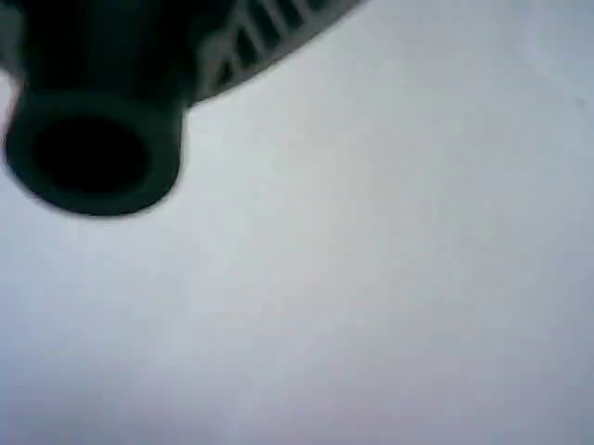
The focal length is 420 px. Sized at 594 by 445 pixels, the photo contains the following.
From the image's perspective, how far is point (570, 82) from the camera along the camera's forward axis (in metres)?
0.169

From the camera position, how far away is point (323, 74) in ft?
0.554

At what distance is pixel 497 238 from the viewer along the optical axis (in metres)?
0.199

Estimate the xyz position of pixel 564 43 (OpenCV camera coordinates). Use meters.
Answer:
(0.100, -0.070, 0.163)

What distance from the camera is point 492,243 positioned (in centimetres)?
20.0

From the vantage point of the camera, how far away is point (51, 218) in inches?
7.74

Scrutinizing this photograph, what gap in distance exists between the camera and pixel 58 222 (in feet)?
0.648

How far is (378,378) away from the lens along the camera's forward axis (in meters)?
0.237

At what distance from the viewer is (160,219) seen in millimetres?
196

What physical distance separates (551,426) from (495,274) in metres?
0.120

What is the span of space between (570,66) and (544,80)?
0.011m

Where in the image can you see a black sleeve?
(94,158)

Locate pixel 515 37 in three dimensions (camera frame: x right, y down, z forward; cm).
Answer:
(8.1, -7.2, 16.2)
